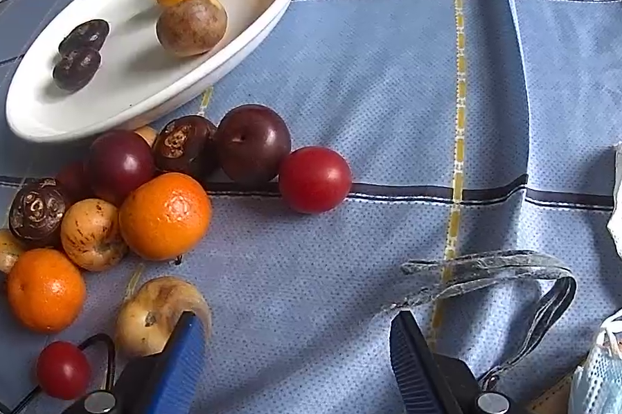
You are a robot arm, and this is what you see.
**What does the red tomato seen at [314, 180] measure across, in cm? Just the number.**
3.3

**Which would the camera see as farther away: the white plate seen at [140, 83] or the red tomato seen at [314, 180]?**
white plate

